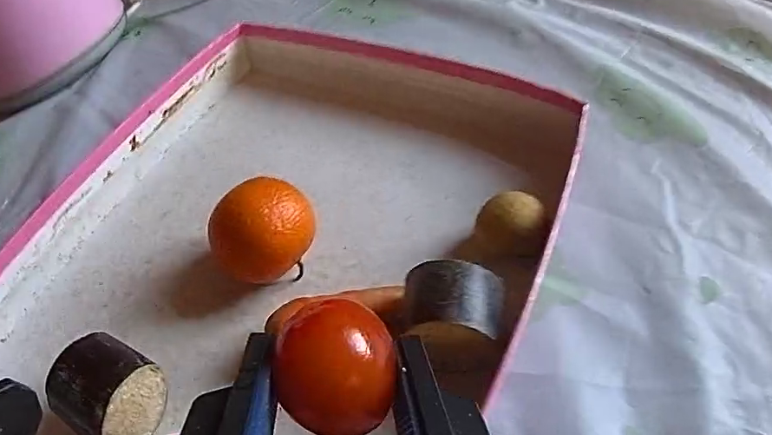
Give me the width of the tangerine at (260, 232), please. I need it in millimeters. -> About 39 millimeters.
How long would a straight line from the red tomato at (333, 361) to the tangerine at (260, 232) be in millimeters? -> About 78 millimeters.
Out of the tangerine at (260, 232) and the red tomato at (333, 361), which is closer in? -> The red tomato.
